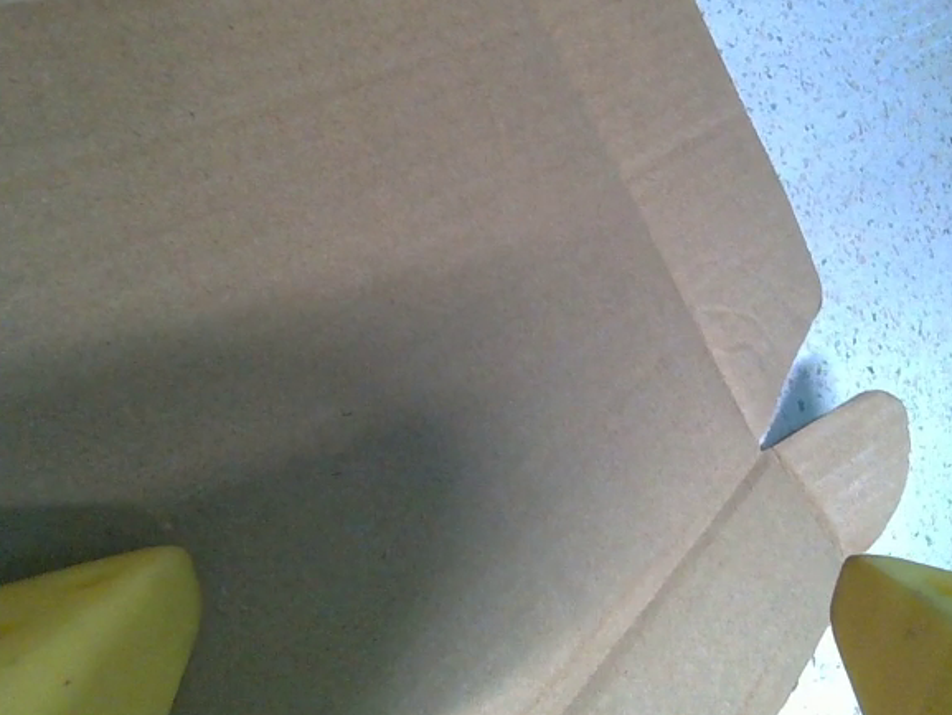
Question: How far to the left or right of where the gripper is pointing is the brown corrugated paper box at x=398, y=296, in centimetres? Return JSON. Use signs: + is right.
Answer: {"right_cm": -2.3}

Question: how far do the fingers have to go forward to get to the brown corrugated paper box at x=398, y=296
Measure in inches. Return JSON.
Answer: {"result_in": 2.1}

